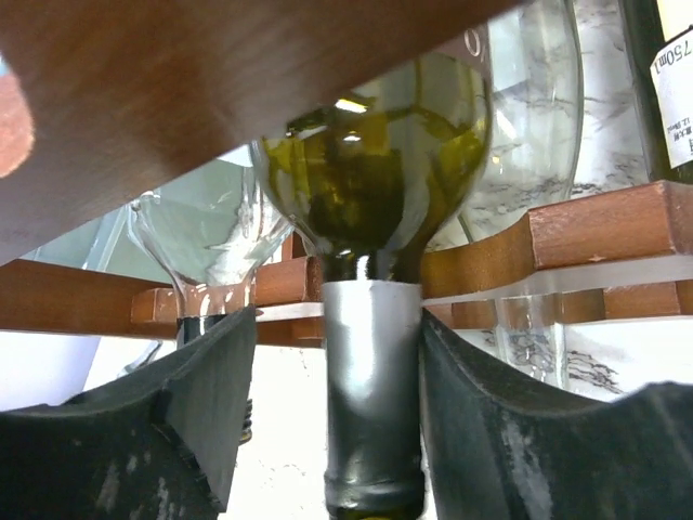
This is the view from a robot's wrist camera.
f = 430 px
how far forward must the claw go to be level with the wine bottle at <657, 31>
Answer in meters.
~0.090 meters.

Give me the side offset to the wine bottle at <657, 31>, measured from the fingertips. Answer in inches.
4.9 inches to the right.

